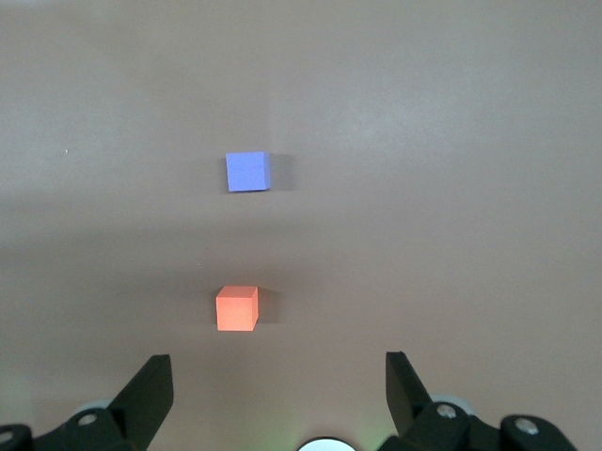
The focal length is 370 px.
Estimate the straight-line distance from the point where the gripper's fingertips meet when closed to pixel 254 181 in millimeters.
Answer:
440

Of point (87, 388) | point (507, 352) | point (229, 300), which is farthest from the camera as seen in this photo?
point (87, 388)

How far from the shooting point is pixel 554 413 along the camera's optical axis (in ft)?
2.223

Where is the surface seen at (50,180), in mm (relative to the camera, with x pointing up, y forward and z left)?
(85, 660, 464)

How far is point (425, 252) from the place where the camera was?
64.1cm

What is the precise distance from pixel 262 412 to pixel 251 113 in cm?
56.9

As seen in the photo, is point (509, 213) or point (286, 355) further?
point (286, 355)

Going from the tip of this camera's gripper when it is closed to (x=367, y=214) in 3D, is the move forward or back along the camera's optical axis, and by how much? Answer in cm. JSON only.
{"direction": "forward", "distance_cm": 47.2}

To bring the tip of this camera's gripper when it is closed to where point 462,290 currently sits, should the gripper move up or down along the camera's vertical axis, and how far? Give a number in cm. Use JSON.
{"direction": "down", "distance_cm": 5.5}

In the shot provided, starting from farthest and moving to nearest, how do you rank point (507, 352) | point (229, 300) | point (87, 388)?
point (87, 388), point (507, 352), point (229, 300)

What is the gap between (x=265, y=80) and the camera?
1.993ft

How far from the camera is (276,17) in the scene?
58.9 centimetres

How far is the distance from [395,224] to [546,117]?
0.973ft

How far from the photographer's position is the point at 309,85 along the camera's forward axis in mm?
604

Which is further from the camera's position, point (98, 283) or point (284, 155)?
point (98, 283)

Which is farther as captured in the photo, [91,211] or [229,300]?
[91,211]

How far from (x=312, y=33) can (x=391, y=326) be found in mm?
527

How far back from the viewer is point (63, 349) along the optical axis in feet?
2.359

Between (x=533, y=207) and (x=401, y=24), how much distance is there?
37.6cm

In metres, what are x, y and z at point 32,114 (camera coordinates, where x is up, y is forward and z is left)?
(0.201, 0.641, 0.482)

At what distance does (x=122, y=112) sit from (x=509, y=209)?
2.261ft

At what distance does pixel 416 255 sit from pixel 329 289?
166 millimetres

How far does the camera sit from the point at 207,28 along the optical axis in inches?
23.57

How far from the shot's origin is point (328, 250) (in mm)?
651

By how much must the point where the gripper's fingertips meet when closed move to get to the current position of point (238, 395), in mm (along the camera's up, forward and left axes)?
(-272, 549, 117)

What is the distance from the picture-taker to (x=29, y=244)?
684 millimetres

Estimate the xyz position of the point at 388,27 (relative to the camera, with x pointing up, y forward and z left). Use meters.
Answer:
(0.321, 0.581, -0.136)
